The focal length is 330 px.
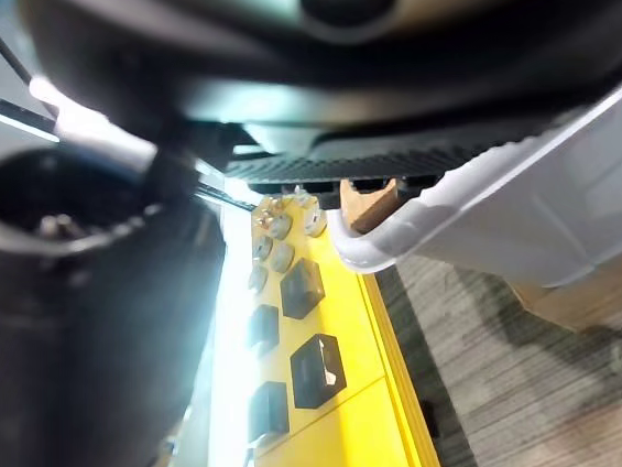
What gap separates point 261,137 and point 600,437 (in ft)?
2.412

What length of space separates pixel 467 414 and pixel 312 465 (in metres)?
0.337

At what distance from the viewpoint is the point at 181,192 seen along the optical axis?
2.16 inches

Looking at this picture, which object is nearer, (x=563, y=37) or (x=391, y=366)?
(x=563, y=37)

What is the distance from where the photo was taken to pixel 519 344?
0.644 meters

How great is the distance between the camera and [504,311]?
27.02 inches

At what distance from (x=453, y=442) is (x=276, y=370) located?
41.8cm

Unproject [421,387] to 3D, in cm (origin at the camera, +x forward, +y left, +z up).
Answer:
(77.0, -26.3, -36.8)

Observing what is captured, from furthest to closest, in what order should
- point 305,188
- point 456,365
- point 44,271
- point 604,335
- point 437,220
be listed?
point 456,365 > point 604,335 > point 437,220 > point 305,188 > point 44,271

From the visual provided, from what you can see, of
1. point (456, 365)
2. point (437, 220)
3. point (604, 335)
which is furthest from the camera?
point (456, 365)

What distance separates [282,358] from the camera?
80.9 centimetres

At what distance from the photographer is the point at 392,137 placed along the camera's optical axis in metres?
0.062

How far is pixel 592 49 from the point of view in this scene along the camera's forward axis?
0.164 ft

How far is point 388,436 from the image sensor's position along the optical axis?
52.0cm

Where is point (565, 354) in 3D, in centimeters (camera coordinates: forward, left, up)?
(58.2, -45.8, -21.8)

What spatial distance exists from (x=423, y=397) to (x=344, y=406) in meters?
0.253

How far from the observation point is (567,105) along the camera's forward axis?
0.182 feet

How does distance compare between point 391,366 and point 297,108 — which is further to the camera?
point 391,366

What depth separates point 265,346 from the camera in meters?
0.876

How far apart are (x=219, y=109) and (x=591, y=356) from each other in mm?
740

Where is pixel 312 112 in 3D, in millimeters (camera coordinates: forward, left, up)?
(55, 0, 19)

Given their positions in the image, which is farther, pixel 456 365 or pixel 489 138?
pixel 456 365

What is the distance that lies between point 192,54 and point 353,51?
22 mm
